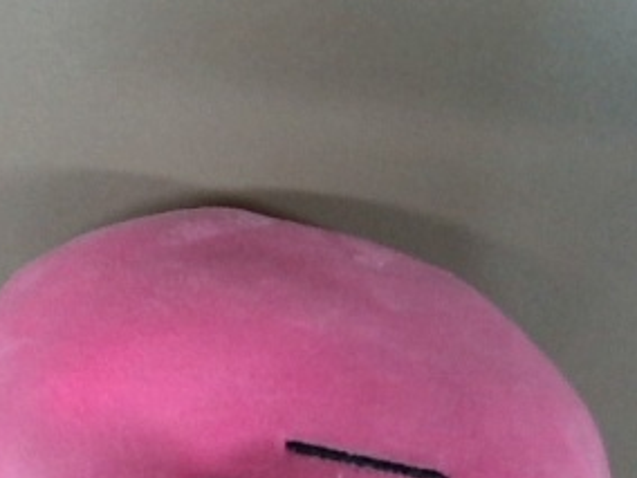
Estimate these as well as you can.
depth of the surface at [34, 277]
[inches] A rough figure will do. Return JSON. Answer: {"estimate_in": 9}
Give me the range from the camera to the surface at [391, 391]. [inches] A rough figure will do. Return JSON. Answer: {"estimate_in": 7}
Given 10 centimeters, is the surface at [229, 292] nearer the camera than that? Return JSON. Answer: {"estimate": false}
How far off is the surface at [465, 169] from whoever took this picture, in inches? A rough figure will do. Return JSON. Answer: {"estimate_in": 11}
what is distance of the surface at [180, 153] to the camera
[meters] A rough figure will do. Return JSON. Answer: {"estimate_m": 0.27}
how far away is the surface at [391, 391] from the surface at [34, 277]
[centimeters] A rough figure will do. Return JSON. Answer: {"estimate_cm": 10}
